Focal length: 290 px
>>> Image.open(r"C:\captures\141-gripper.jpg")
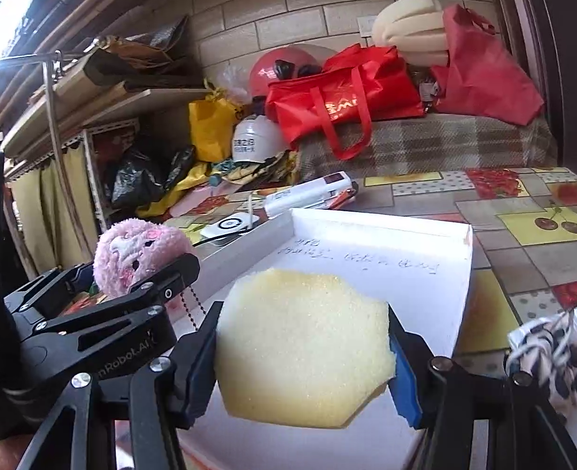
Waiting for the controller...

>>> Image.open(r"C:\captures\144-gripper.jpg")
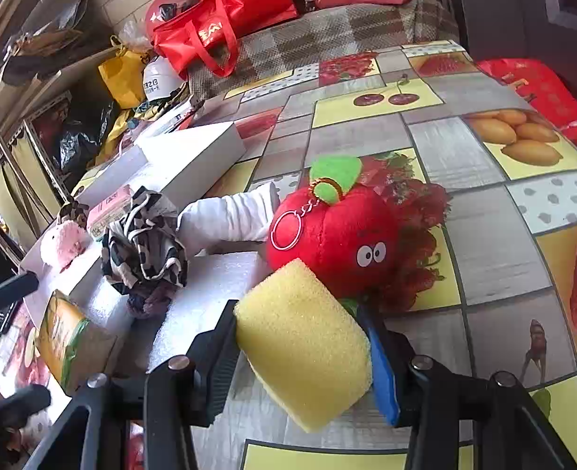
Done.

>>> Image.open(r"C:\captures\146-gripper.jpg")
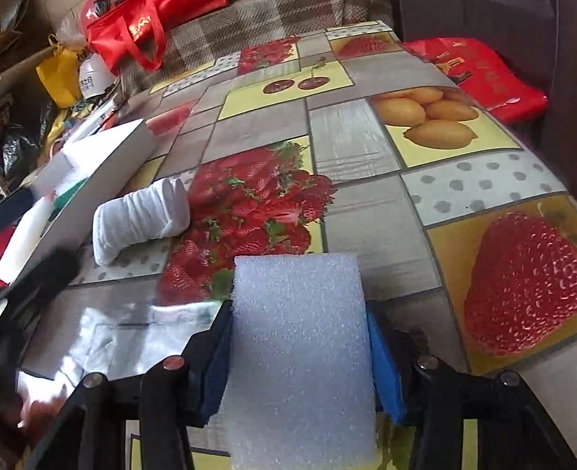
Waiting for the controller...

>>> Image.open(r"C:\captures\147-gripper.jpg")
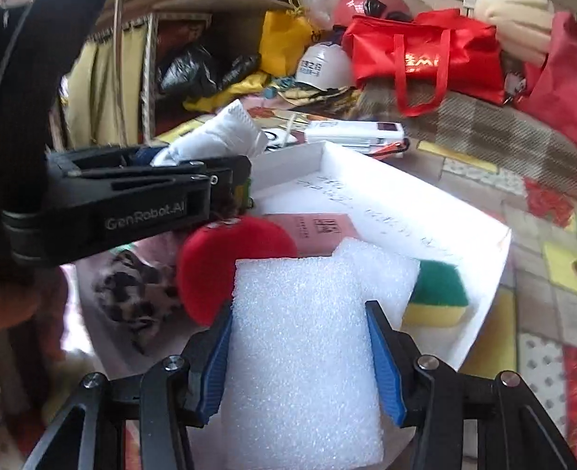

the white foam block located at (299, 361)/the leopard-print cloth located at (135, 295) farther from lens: leopard-print cloth
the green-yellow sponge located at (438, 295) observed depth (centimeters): 16
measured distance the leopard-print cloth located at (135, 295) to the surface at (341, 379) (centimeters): 11
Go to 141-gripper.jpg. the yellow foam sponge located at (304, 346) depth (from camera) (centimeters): 9
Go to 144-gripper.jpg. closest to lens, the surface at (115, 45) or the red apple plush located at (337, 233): red apple plush located at (337, 233)
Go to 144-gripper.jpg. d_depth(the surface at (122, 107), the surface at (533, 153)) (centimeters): 73
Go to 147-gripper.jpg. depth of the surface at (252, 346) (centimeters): 10
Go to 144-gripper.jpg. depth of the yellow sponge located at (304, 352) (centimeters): 10
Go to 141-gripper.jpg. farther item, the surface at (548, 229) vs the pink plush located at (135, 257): surface at (548, 229)
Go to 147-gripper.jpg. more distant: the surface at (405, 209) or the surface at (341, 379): surface at (405, 209)
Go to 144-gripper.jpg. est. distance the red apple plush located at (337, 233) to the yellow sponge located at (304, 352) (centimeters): 5
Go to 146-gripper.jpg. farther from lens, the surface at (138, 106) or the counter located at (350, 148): surface at (138, 106)
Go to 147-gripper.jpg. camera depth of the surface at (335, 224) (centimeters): 21
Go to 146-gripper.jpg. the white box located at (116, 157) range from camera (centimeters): 26
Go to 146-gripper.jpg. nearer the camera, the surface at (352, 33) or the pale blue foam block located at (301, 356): pale blue foam block located at (301, 356)
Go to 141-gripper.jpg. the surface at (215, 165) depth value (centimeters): 97
